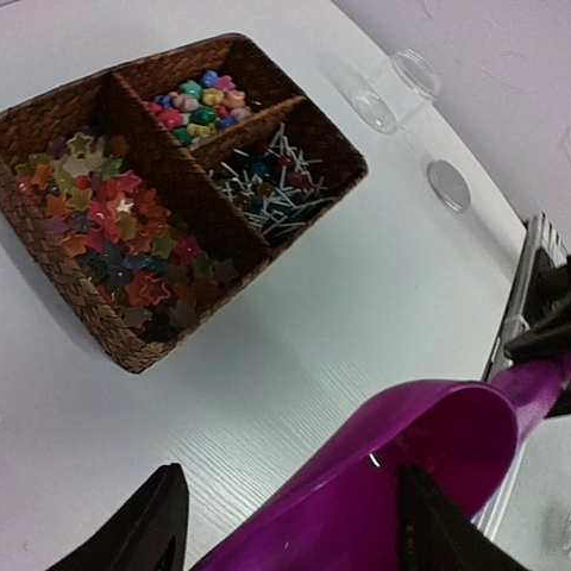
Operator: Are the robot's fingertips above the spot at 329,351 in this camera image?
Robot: Nope.
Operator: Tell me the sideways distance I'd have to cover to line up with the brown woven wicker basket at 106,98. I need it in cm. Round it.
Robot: About 14 cm left.
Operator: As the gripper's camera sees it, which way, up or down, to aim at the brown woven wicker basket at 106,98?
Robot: Up, in the camera frame.
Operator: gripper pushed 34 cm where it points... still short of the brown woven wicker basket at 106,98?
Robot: nope
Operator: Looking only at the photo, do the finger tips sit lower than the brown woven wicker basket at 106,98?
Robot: Yep.
